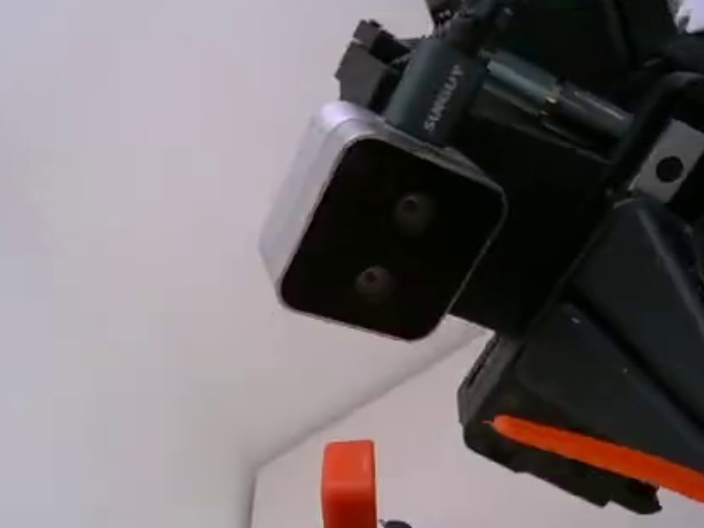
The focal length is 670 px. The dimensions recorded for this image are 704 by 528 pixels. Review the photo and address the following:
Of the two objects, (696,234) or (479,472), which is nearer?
(696,234)

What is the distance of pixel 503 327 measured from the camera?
17.0 cm

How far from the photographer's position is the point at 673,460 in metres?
0.11

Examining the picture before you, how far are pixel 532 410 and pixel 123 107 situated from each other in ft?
2.55

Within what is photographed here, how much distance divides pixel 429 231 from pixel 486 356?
50 millimetres

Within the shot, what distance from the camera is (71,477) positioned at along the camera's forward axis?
2.147ft

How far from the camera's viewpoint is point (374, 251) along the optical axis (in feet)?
0.47

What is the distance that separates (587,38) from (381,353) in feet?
2.54

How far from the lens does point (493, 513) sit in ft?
2.11

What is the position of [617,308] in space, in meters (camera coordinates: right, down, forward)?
(0.052, 0.009, 0.131)

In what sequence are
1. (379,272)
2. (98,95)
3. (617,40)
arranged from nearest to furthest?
(379,272), (617,40), (98,95)

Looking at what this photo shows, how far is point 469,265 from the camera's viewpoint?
15.0cm

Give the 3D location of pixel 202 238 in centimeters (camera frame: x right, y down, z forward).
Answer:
(-19.4, -3.2, 88.4)

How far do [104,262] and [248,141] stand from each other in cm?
24.5

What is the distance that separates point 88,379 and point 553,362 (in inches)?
28.88

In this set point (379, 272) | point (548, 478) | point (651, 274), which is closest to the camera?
point (651, 274)

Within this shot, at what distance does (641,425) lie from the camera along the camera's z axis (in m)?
0.12

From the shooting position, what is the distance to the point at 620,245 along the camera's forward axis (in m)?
0.14

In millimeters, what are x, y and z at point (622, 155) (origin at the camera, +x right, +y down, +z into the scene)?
(63, -25, 156)

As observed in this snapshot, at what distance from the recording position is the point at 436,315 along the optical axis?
0.15m

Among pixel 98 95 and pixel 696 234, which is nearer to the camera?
pixel 696 234

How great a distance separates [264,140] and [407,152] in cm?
74.2

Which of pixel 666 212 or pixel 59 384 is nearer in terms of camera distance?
pixel 666 212
